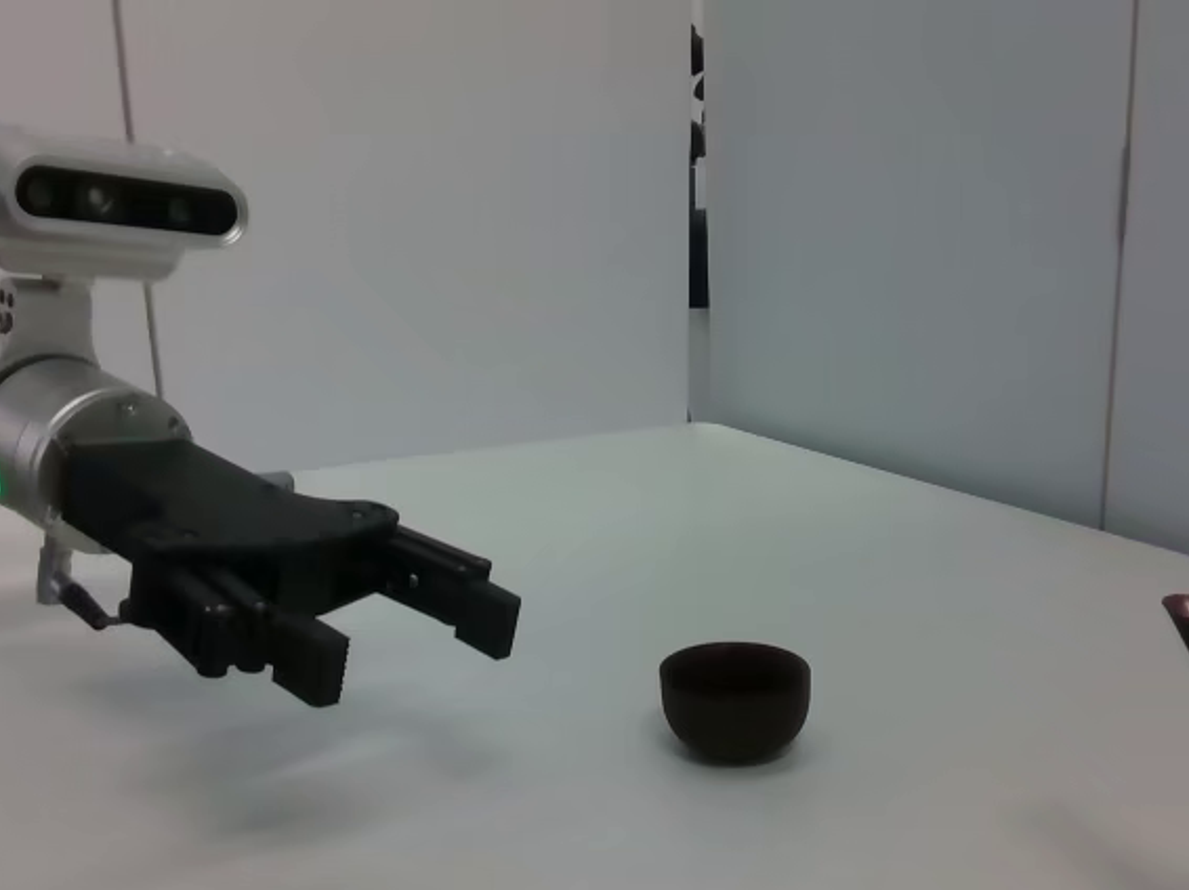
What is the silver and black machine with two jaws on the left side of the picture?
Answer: A robot arm with a gripper
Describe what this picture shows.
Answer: A robot arm with an open black two-fingered gripper reaches over a white table where a small dark bowl sits, with pale panels behind, and part of another dark object shows at the right edge.
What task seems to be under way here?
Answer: The robot arm appears to be reaching towards the small dark bowl, perhaps to pick it up.
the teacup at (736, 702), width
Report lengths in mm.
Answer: 49 millimetres
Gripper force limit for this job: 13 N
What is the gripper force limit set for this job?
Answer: 13 N
